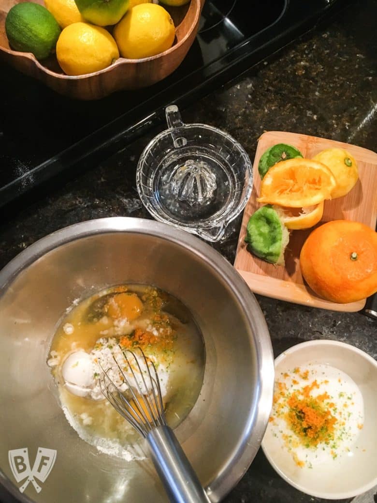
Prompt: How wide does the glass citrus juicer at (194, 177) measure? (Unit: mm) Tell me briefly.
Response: Approximately 129 millimetres.

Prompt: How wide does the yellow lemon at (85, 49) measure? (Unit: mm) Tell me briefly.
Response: Approximately 59 millimetres.

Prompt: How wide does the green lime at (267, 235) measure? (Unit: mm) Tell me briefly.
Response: Approximately 47 millimetres.

